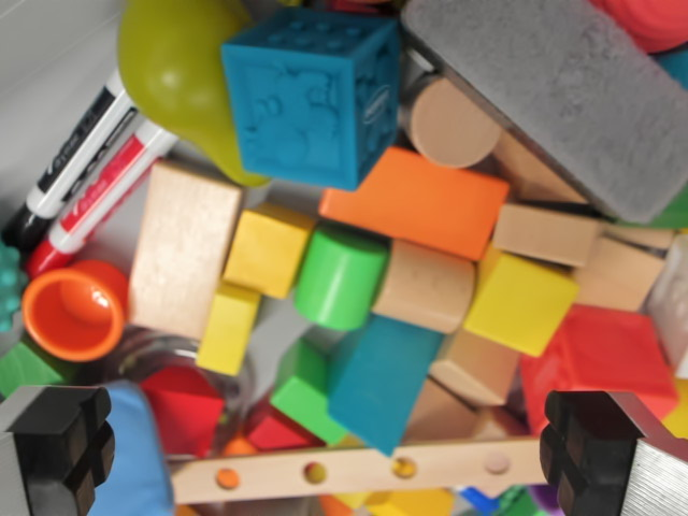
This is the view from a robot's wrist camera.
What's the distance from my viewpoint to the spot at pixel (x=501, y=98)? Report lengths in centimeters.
21.4 cm

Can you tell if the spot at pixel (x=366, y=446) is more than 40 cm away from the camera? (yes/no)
no

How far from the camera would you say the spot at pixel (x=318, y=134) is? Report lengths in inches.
8.5 in

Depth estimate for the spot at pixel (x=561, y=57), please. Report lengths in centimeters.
21.0 cm

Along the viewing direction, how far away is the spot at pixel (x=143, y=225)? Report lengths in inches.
11.2 in

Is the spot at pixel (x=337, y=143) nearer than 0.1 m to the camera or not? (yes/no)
no

